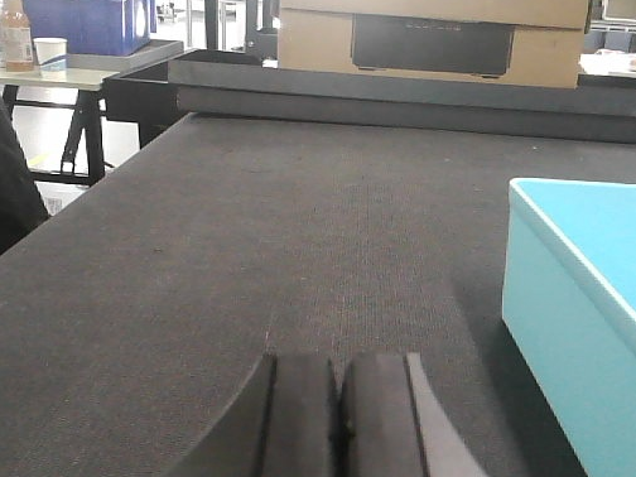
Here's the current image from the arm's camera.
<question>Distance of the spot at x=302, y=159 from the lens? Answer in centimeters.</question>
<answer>The camera is 79.3 centimeters from the spot at x=302, y=159.</answer>
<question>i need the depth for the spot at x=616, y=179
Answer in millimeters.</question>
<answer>I'd say 773 millimeters.</answer>
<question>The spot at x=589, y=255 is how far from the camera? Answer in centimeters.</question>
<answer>Close to 43.8 centimeters.</answer>
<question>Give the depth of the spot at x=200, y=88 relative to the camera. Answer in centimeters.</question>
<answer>I'd say 96.7 centimeters.</answer>
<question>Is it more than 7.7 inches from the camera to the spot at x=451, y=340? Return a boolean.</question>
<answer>True</answer>
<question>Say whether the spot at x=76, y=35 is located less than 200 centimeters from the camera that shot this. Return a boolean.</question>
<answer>True</answer>
